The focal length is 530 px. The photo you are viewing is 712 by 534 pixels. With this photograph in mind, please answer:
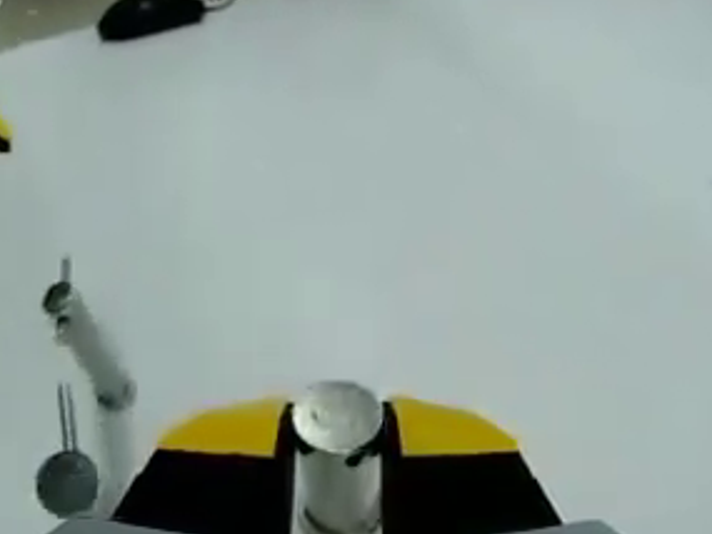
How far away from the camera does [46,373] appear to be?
0.659ft

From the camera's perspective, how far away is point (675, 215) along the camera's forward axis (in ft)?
0.928

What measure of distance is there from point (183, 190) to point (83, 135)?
0.107m

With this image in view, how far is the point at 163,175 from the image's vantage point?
0.297m

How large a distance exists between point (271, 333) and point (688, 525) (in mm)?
194

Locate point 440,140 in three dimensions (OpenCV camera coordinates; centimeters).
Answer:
(5.5, -7.9, 32.9)

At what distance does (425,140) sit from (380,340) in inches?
6.12

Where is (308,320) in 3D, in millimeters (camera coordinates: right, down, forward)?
(-20, 24, 231)

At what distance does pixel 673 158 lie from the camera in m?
0.324

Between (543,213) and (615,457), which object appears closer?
(615,457)

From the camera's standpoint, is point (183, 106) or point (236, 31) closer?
point (183, 106)

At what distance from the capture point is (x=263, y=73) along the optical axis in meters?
0.390

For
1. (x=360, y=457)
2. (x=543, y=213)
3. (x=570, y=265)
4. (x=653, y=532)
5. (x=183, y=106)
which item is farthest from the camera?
(x=183, y=106)

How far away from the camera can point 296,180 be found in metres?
0.297

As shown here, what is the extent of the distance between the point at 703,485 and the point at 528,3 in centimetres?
53.4

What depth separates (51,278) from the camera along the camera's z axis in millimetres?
237

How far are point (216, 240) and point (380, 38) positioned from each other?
277 mm

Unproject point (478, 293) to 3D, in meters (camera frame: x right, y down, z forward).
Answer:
(0.057, 0.013, 0.244)

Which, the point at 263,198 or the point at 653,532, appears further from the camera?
the point at 263,198

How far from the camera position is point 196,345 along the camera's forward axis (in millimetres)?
219

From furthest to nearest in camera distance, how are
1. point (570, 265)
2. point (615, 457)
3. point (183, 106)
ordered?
point (183, 106) → point (570, 265) → point (615, 457)

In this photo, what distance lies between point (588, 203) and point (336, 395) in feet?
0.756

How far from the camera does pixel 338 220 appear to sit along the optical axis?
0.276m
